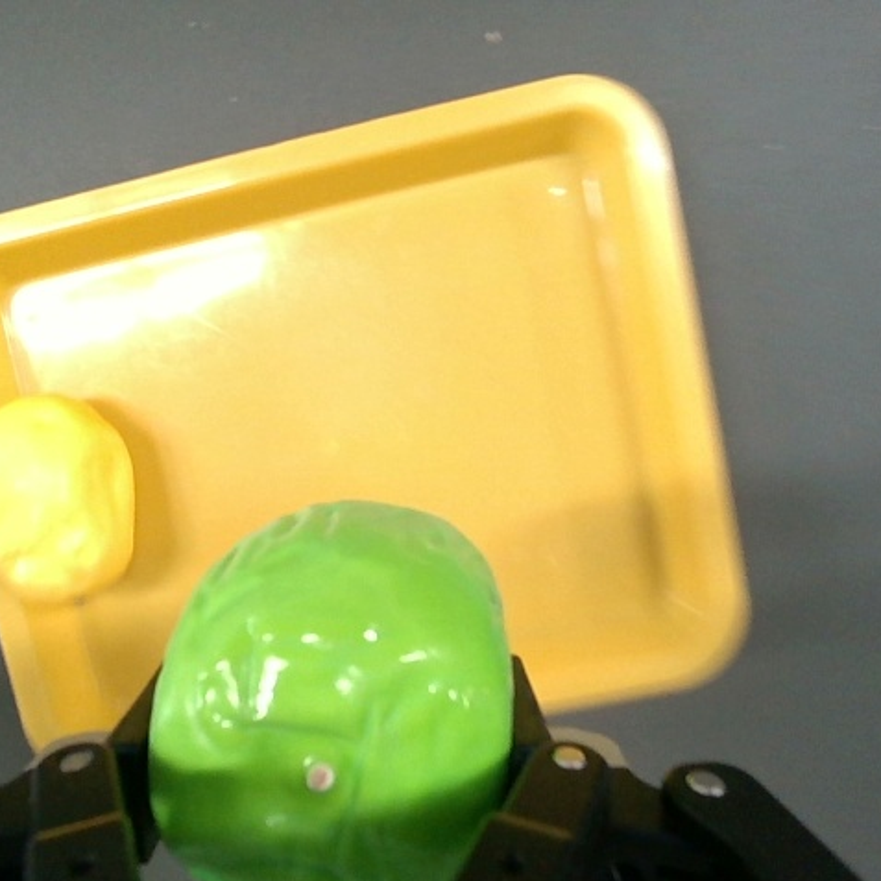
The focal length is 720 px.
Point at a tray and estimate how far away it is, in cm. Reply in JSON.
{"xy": [388, 368], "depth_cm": 33.0}
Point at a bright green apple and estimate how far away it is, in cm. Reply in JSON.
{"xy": [331, 693], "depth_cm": 11.1}
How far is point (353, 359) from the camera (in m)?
0.331
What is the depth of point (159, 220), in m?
0.316
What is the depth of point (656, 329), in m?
0.301
